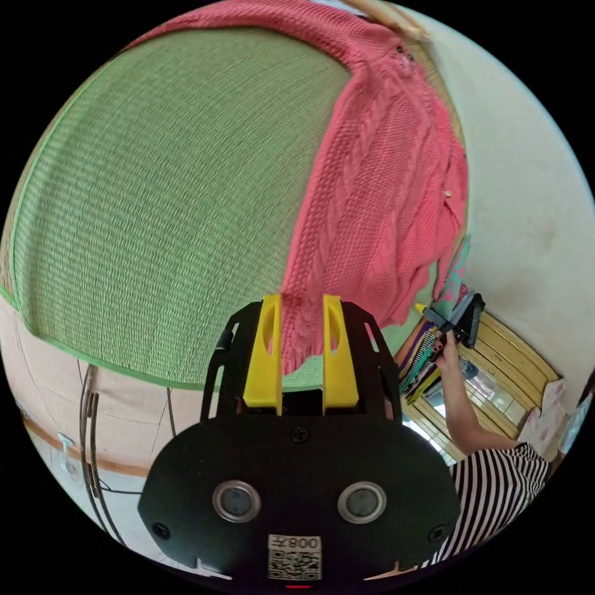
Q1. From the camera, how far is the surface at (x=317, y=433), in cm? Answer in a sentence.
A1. The camera is separated from the surface at (x=317, y=433) by 4.7 cm.

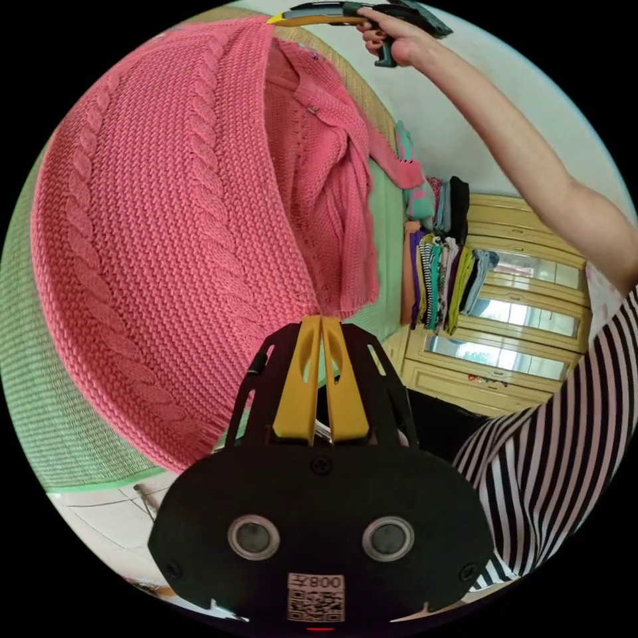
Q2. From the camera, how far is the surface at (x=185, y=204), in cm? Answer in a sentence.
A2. The camera is separated from the surface at (x=185, y=204) by 11.7 cm.

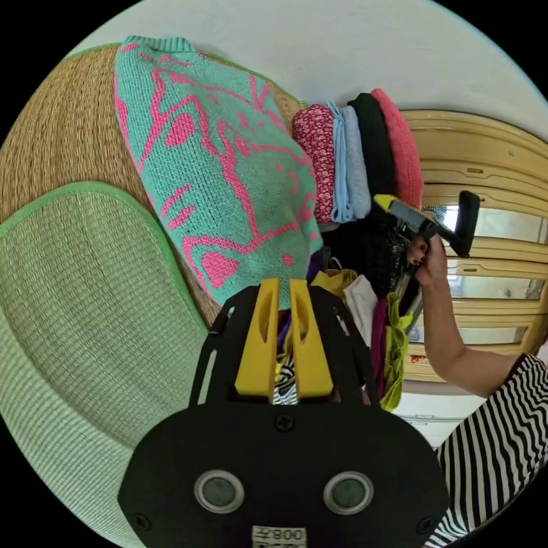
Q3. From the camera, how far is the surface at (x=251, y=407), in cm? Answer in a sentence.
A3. The camera is separated from the surface at (x=251, y=407) by 4.9 cm.

